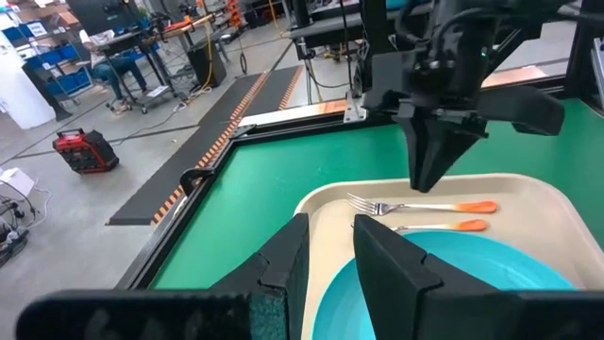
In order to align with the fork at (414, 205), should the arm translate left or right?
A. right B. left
A
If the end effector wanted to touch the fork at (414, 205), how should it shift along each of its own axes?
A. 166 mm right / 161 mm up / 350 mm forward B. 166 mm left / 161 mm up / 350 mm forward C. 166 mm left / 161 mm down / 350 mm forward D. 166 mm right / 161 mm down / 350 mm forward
D
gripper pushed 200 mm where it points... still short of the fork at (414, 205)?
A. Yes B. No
A
